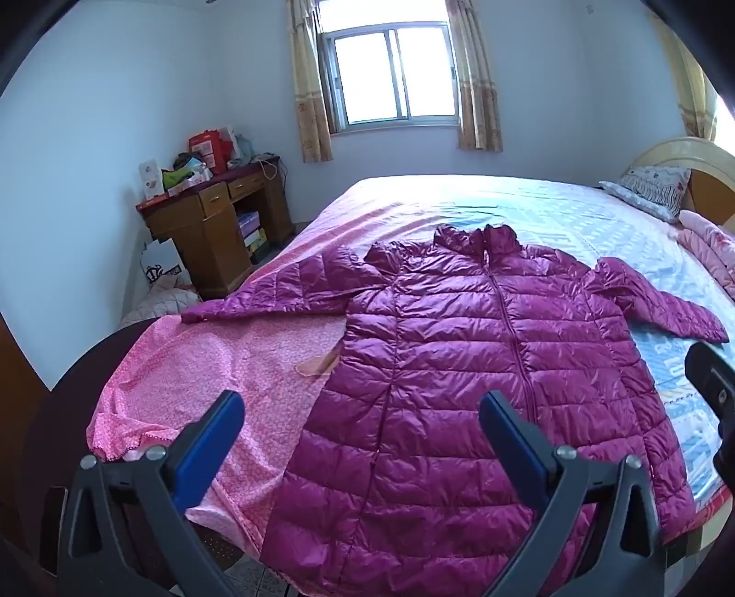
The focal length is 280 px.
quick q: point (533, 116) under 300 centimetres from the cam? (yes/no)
Yes.
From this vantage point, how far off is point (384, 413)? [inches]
10.2
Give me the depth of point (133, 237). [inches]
52.5
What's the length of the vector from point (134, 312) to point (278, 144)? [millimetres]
1714
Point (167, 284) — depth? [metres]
1.445
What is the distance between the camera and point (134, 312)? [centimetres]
129.4
